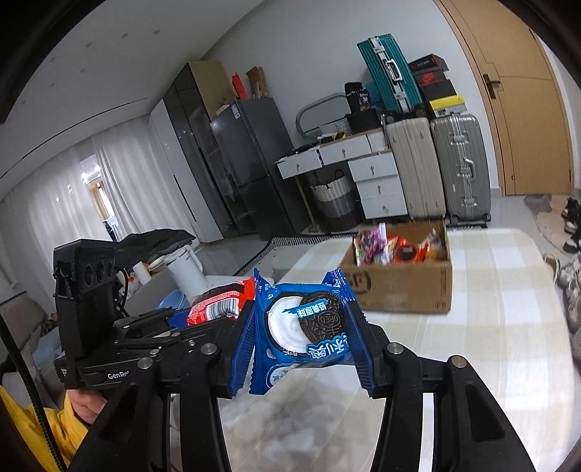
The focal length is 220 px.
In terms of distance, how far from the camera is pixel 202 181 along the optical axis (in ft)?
8.335

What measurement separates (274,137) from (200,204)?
150.4cm

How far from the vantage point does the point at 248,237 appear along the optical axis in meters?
2.695

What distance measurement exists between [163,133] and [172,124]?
0.976 feet

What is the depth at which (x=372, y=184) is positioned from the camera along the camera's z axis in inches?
59.38

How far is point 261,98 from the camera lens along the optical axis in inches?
70.88

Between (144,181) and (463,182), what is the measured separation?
3.766 metres

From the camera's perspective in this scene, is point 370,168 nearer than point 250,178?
Yes

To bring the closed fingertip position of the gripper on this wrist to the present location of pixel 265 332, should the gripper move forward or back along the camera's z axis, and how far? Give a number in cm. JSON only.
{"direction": "back", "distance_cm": 2.7}

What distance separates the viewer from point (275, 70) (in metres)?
1.715

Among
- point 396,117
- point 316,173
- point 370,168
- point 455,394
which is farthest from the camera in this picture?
point 316,173

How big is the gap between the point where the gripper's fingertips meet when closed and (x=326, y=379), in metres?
0.233

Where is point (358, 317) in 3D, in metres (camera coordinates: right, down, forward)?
(0.026, 0.029, 0.095)

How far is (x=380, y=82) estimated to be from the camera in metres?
1.080

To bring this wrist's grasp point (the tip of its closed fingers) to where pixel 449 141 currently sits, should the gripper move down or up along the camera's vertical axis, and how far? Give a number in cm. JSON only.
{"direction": "up", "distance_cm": 71.4}

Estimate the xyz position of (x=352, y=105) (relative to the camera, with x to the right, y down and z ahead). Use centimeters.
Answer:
(36.8, -103.1, 128.9)

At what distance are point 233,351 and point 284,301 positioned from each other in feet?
0.142

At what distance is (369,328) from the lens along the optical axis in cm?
8.7

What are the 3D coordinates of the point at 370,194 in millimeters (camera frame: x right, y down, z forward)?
(520, -429, 1565)

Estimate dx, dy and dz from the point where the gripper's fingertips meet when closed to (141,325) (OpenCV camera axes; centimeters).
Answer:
(-14.6, 3.1, 2.8)

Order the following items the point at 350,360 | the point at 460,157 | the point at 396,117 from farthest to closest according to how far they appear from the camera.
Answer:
the point at 396,117, the point at 460,157, the point at 350,360

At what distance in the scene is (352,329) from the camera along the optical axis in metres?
0.093

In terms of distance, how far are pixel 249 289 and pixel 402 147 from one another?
146.2 centimetres

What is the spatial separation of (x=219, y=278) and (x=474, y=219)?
161.8 cm

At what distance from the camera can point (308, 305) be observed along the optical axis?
11.0 cm

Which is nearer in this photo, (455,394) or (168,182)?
(455,394)

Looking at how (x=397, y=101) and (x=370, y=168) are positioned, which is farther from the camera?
(x=370, y=168)
